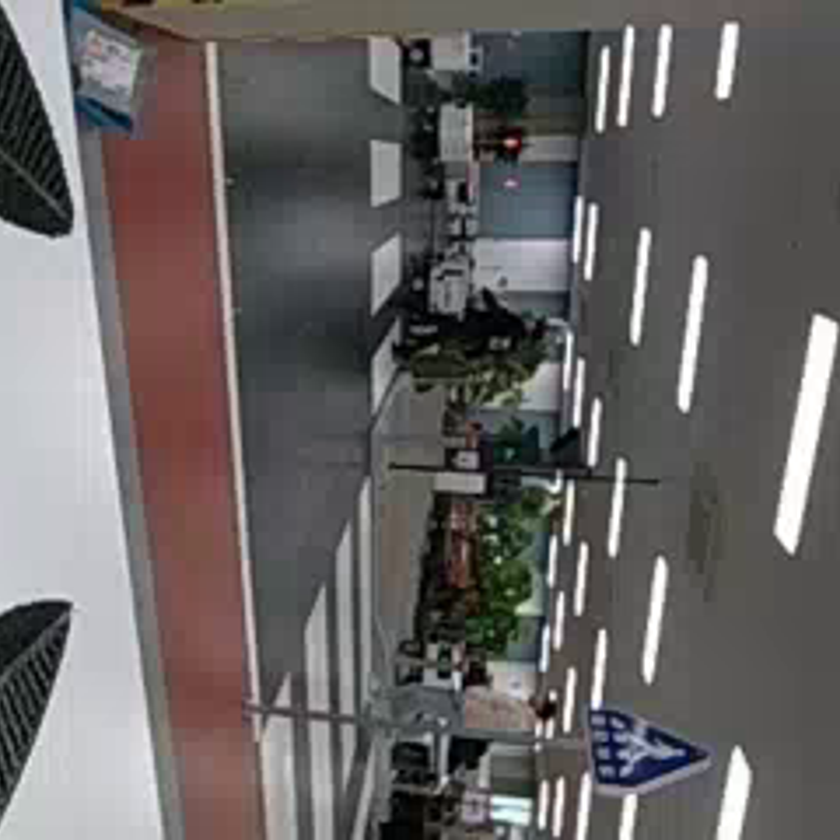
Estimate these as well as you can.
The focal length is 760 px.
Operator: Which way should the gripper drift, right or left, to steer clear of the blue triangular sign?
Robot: left
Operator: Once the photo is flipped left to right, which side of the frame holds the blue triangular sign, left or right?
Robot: left
